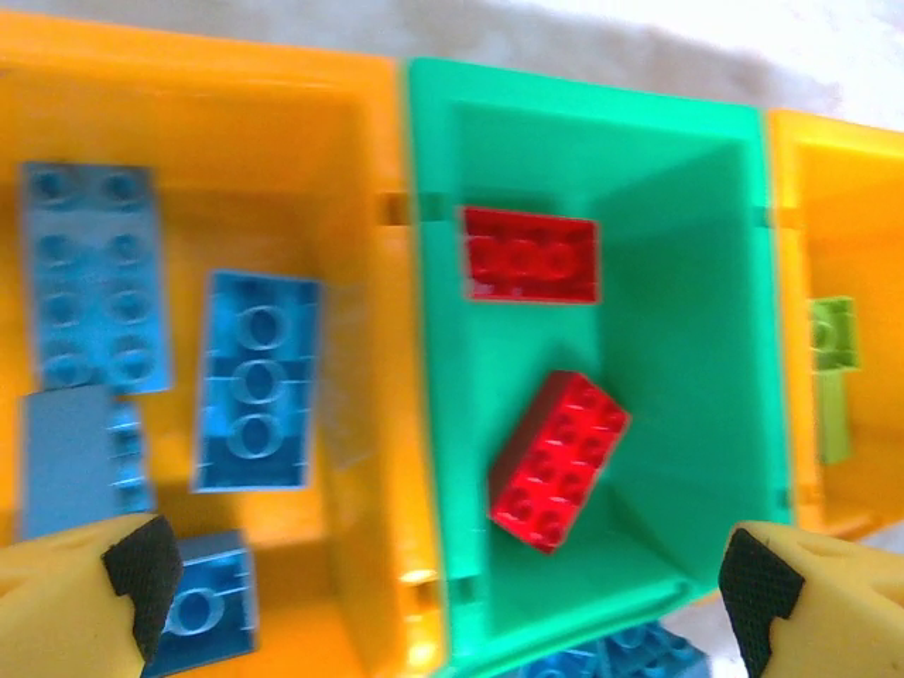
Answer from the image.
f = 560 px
If this image had been mistakenly mirrored left-to-right, on which side of the blue brick at [89, 215] would the red lego at [544, 473] appear, left or right?
left
Suppose someone rolled the red lego at [544, 473] directly at the blue brick at [89, 215]. Would it head toward the left or right of the photo?
left
If you slide a sheet of paper down over the printed photo from its top edge, which of the red lego at [544, 473] or the blue brick at [89, 215] gets hidden first?
the blue brick
After mirroring the image top-to-bottom, which would appear higher, the blue brick at [89, 215] or the red lego at [544, 473]?
the red lego
